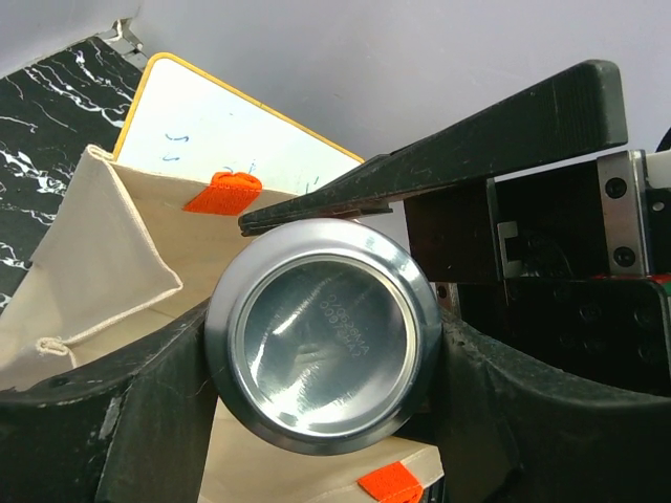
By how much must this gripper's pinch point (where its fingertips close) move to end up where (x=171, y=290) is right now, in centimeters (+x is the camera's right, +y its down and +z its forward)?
(-7.6, -0.1, 5.6)

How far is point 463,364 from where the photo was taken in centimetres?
8.6

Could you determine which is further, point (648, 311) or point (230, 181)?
point (230, 181)

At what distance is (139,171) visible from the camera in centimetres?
21.1

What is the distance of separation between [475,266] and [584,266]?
33 mm

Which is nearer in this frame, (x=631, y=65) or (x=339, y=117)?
(x=631, y=65)

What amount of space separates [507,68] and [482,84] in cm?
3.5

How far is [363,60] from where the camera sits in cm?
57.0

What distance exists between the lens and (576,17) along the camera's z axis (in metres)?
0.465

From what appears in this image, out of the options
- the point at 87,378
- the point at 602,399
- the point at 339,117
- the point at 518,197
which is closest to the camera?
the point at 602,399

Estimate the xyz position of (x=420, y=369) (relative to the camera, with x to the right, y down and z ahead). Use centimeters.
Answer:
(1.9, 2.3, 8.2)

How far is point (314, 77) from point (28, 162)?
0.383 metres

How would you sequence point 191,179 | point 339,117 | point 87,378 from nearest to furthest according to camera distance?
point 87,378 < point 191,179 < point 339,117

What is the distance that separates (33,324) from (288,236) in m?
0.373

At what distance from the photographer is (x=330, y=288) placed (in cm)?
10.8

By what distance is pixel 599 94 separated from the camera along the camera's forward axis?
9.8 cm

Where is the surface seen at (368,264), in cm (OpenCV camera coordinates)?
(1.0, 0.3, 10.5)

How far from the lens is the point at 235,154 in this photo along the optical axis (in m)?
0.477

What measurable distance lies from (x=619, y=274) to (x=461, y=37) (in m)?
0.495

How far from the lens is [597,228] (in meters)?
0.122

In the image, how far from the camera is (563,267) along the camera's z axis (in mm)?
131

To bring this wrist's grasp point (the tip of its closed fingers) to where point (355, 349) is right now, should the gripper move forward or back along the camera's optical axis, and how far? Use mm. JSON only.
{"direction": "back", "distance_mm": 41}

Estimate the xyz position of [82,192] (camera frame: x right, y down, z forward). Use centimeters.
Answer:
(-14.1, -3.6, 23.3)

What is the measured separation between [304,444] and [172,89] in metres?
0.429

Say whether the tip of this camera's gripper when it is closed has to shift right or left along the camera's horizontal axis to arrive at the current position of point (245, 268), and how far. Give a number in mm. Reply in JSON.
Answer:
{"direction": "left", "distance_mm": 19}

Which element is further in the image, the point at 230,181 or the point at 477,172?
the point at 230,181

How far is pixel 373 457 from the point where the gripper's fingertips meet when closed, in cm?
21.8
